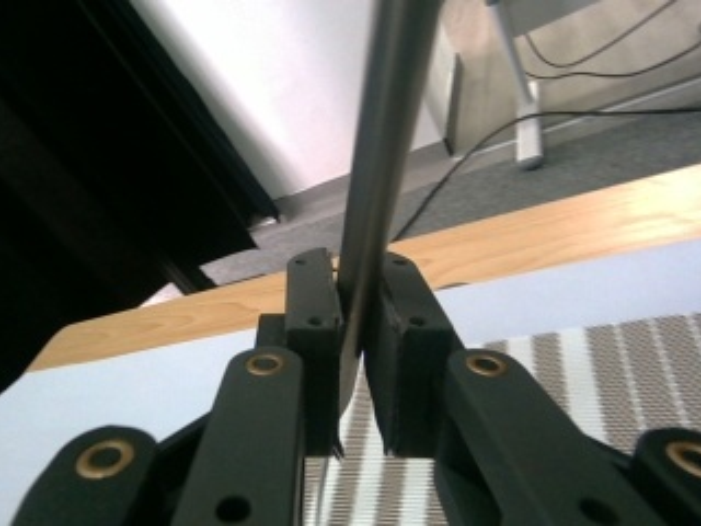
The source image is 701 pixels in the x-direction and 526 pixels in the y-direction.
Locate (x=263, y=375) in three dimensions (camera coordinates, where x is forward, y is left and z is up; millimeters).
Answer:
(69, 13, -17)

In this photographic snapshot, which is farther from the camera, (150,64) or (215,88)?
(215,88)

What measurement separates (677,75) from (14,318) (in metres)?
2.01

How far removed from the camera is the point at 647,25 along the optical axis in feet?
5.80

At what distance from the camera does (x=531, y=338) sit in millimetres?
234

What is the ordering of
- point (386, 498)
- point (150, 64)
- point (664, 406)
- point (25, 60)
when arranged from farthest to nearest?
point (150, 64) → point (25, 60) → point (386, 498) → point (664, 406)

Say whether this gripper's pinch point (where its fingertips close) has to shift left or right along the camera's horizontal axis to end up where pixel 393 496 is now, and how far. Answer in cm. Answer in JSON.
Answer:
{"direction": "right", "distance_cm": 2.0}

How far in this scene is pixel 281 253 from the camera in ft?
6.04

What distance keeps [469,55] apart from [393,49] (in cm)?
256.0

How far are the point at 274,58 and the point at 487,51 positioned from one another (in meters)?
1.15

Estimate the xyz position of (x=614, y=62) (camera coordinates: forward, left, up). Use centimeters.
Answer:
(168.9, -88.5, 67.7)

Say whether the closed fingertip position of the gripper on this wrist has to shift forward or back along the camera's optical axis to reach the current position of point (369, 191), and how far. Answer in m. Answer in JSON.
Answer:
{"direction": "back", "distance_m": 0.031}

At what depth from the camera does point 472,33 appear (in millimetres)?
2577

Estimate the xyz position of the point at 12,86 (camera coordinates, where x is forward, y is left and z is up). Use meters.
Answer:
(1.197, 0.916, 0.479)

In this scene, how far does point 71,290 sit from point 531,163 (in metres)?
1.43

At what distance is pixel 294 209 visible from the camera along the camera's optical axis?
206.7 cm

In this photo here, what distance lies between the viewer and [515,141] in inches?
64.11

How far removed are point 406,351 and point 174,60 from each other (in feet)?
6.23

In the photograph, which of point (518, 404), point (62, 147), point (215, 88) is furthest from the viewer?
point (215, 88)

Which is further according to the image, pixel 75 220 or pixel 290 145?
pixel 290 145

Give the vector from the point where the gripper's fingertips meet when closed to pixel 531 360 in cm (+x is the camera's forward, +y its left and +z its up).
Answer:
(11.2, -8.4, -3.6)

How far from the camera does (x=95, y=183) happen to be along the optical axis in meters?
1.39

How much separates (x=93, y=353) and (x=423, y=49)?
54.6cm

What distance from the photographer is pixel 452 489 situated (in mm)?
73

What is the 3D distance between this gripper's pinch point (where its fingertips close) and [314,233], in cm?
173.2

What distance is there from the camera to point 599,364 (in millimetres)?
209

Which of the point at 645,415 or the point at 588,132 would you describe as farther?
the point at 588,132
